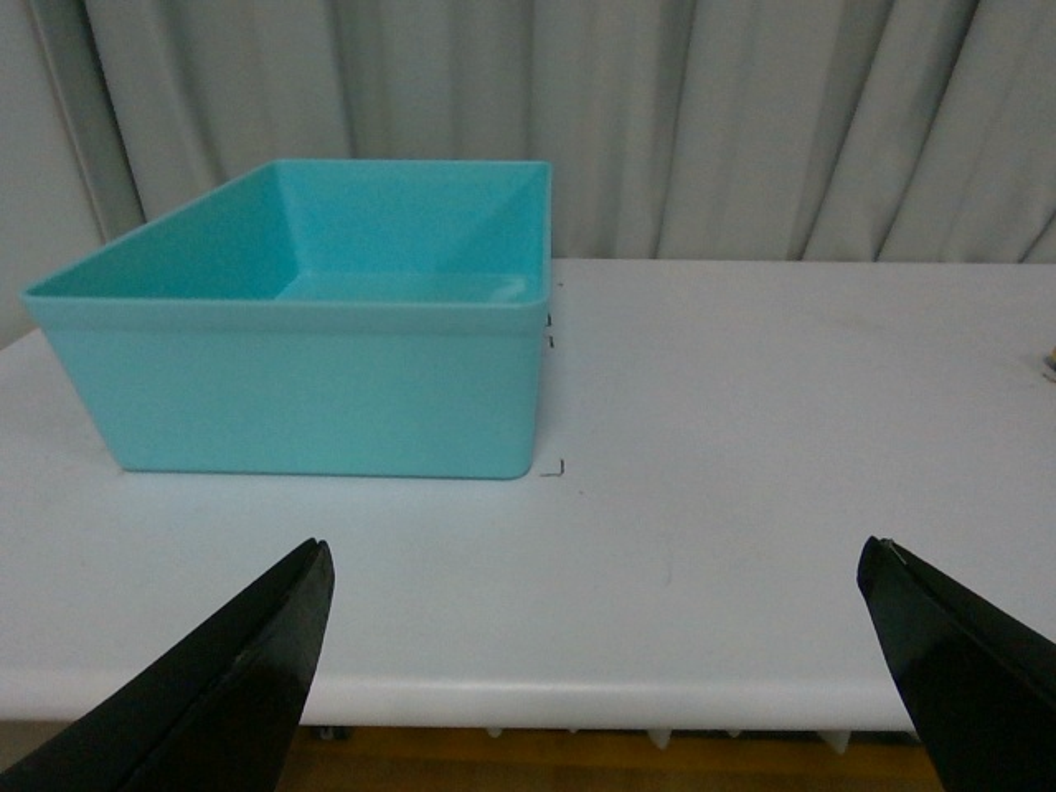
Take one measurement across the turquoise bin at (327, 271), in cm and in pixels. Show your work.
Actual size: about 24.5 cm
Edge pixels: (33, 315), (545, 320)
Apparent size = sqrt((545 - 33)^2 + (320 - 315)^2) = 512 px
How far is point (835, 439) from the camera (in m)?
0.420
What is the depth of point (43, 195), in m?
0.529
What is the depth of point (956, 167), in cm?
58.4
